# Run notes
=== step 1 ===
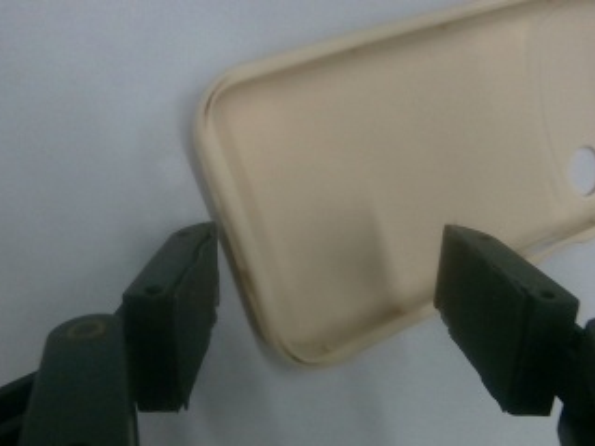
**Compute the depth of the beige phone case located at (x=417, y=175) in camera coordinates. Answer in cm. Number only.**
12.7

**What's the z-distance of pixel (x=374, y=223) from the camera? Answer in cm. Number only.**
12.4

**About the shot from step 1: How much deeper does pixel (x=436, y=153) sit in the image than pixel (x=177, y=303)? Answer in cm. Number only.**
6.4

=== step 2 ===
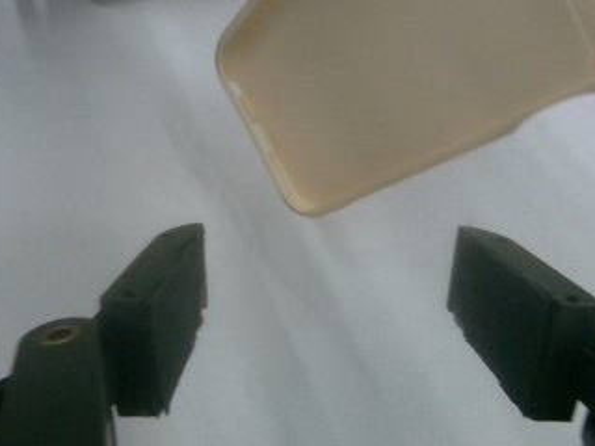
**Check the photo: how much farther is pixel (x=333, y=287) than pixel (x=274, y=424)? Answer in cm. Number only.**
3.1

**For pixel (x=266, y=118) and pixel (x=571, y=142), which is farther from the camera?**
pixel (x=571, y=142)

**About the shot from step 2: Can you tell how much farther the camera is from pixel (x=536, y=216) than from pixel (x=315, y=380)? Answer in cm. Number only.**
5.6

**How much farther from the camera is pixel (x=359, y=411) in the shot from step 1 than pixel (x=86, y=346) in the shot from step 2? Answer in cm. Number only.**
6.7

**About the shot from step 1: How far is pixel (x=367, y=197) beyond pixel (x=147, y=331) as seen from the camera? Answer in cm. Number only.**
5.9

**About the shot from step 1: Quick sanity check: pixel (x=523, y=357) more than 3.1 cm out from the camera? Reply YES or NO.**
YES.

